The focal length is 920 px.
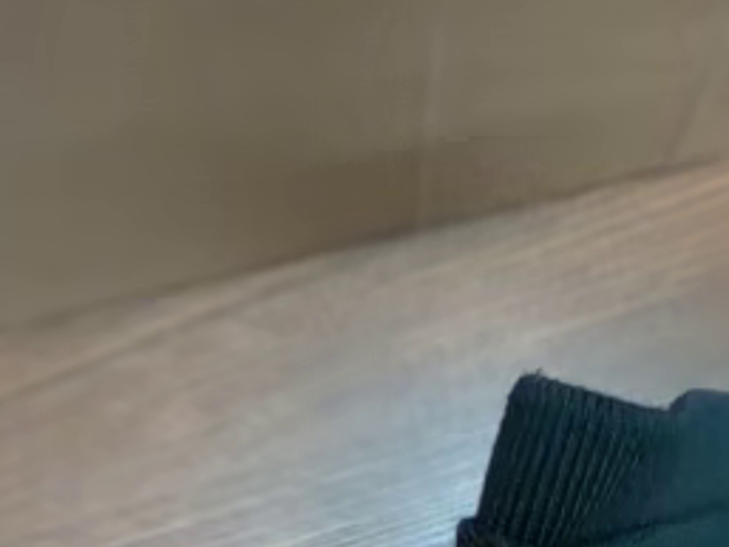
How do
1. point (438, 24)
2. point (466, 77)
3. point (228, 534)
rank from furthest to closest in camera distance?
point (228, 534) → point (466, 77) → point (438, 24)

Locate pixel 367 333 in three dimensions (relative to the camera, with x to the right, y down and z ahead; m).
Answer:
(0.003, 0.031, 0.474)

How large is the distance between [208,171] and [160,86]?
0.203 ft

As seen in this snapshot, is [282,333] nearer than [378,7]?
No

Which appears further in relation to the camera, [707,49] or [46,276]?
[46,276]

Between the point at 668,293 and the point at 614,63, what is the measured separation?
14.1cm

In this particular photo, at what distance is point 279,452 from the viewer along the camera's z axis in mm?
448

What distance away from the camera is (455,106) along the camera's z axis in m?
0.395

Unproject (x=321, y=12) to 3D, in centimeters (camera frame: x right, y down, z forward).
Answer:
(-1.3, -8.9, 32.4)

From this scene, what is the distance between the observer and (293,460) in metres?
0.445

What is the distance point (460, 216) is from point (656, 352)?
0.125 m

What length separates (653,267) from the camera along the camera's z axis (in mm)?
485

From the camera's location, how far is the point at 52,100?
0.329 metres

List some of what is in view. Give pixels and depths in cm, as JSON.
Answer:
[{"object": "plain beige panel", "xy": [137, 26], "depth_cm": 30.8}]

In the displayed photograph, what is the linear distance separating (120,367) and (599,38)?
27.7 cm

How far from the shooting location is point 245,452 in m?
0.449

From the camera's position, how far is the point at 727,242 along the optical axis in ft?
1.609

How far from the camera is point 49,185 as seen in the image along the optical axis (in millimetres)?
374
